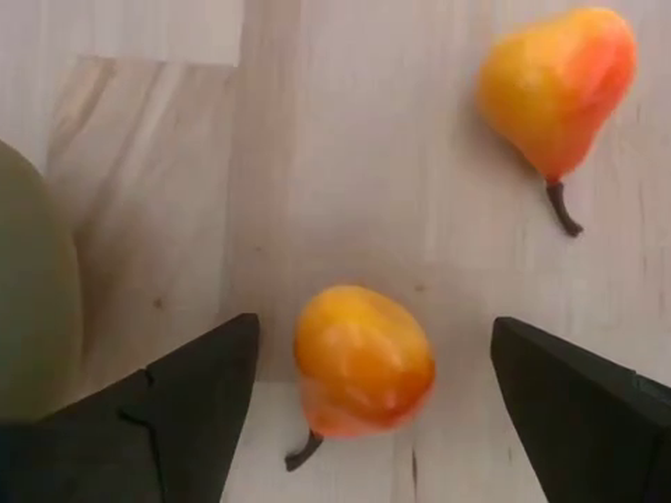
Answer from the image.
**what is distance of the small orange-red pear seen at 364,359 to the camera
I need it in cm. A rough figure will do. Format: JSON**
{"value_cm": 9}

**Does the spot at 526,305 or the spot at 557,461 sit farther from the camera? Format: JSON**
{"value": "spot at 526,305"}

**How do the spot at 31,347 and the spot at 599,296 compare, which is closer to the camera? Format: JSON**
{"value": "spot at 31,347"}

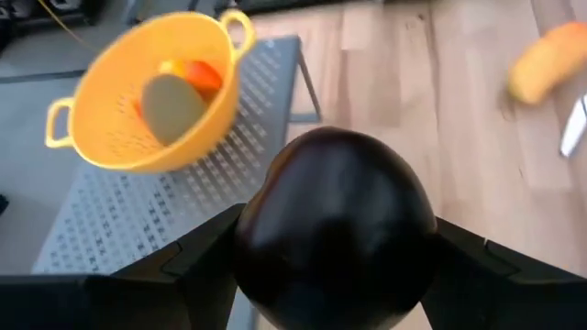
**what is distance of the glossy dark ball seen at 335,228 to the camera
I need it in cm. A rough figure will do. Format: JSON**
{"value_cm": 7}

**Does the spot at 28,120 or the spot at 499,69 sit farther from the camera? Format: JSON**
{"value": "spot at 28,120"}

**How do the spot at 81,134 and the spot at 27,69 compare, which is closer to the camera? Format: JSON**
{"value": "spot at 81,134"}

